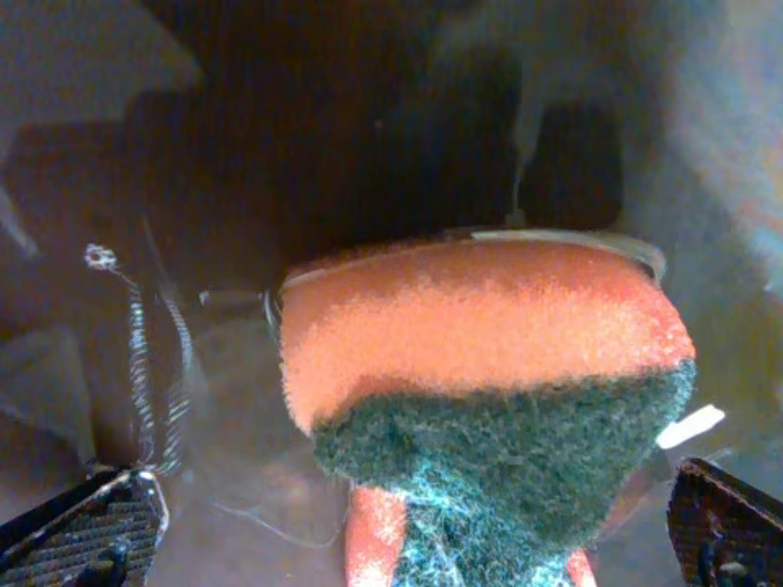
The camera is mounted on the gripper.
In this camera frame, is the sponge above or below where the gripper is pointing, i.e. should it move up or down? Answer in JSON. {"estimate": "up"}
